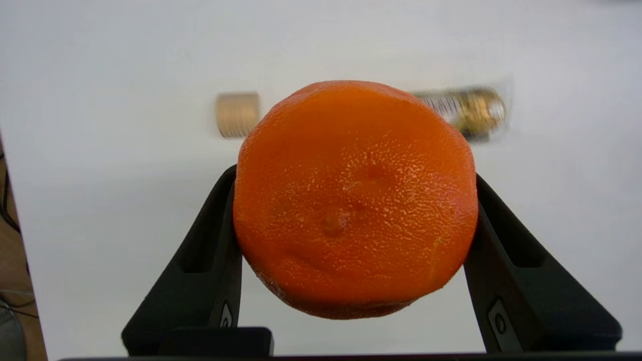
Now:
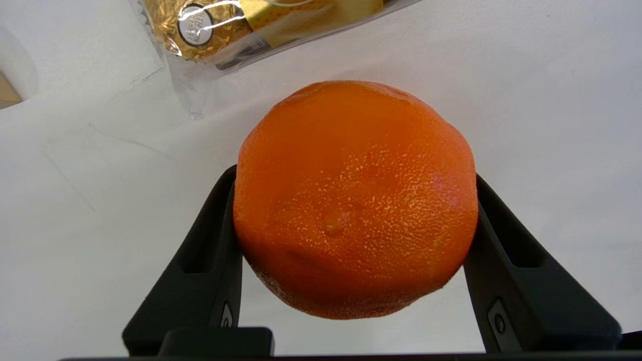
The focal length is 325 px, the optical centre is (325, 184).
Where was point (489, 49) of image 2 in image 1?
[496, 176]
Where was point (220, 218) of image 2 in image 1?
on the gripper
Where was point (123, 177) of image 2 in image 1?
hidden
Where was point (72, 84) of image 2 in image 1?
hidden
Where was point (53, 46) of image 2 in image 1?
hidden
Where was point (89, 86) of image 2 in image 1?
hidden
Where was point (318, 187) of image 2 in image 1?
moved
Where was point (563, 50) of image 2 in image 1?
[530, 185]
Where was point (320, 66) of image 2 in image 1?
hidden
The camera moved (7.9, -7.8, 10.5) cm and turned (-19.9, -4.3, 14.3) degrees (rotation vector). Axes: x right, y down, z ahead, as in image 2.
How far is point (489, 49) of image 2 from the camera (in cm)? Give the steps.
Match in image 1: (496, 176)
Lens distortion: small
With the camera's turn undone = (496, 176) rotated by (19.9, 4.3, -14.3) degrees = (524, 1)
Shift in y = 1 - 49 = -48 px
Pixels from centre = 1 - 184 = -183 px
Depth = (focal length * move down - pixels from centre * move ahead) / shift = (325 * (-7.8) - (-183) * 10.5) / (-48) = (-2535 - (-1921.5)) / (-48) = -613.5 / (-48) = 12.8 cm
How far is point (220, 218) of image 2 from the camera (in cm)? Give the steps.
Match in image 1: it moves with the camera, so can't triangulate
Depth: about 9.6 cm
